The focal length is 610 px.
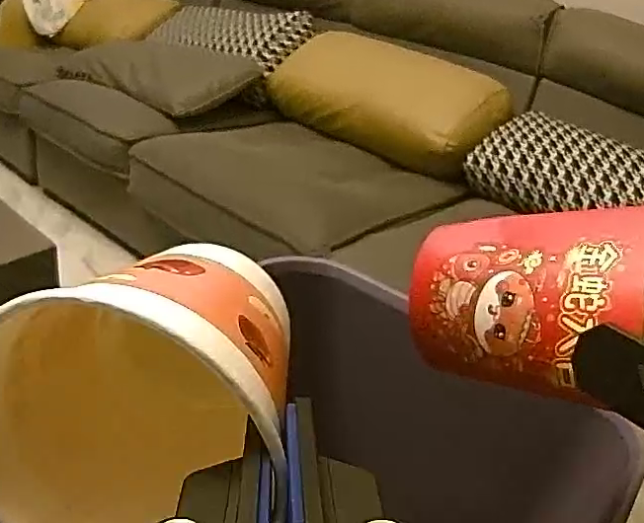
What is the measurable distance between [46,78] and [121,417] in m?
1.994

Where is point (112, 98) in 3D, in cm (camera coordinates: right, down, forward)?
(-60.8, -48.2, 164.2)

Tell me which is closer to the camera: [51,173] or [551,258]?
[551,258]

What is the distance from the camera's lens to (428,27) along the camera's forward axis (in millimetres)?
1697

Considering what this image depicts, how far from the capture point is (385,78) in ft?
5.085

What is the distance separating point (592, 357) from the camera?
13.6 cm

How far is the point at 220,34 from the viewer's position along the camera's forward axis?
1871 millimetres

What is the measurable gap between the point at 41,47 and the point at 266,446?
8.812 ft

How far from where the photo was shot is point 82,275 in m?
1.554

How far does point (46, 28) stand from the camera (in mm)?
2171

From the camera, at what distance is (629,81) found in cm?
138.6

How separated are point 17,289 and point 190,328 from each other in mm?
876

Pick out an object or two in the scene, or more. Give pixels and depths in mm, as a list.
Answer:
- grey sectional sofa [345, 135]: 1605 mm

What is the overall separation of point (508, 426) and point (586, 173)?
3.557 feet

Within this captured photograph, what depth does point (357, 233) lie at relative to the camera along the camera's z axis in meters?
1.195

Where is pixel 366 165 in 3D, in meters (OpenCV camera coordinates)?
(0.115, -0.243, 1.509)

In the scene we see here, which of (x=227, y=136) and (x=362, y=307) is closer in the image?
(x=362, y=307)

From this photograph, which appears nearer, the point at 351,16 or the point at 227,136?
the point at 227,136
